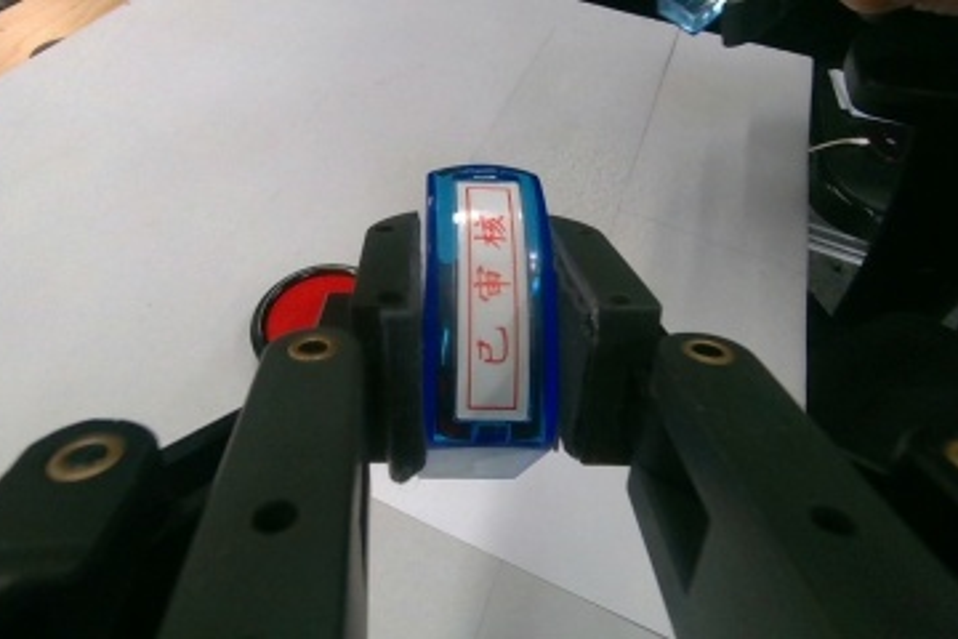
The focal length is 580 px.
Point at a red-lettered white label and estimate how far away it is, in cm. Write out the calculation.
Position in the image: (490, 398)
Edge pixels: (492, 185), (492, 419)
Apparent size = 419 − 185 = 234 px
Real size ≈ 4.3 cm
Distance from the camera = focal length × real size ÷ apparent size = 580 × 4.3 ÷ 234 = 10.7 cm
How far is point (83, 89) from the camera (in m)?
0.365
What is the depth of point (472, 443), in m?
0.099
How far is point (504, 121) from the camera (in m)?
0.378
